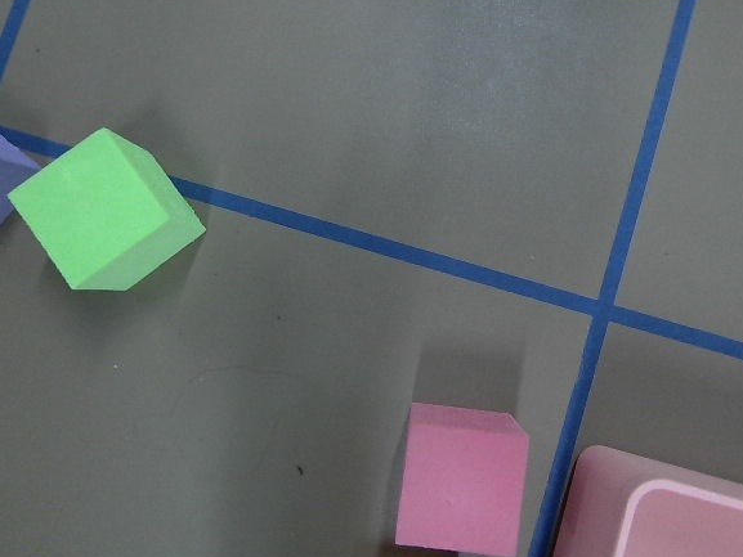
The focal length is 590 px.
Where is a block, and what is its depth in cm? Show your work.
Location: (104, 209)
Edges: (64, 154), (149, 273)
Span in pixels = sqrt((149 - 64)^2 + (273 - 154)^2) = 146 px
True span ≈ 7.9 cm
Distance = focal length * true span / span in pixels = 590 * 7.9 / 146 = 31.9 cm
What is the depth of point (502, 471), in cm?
29.4
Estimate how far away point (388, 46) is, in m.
0.37
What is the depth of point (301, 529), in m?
0.35
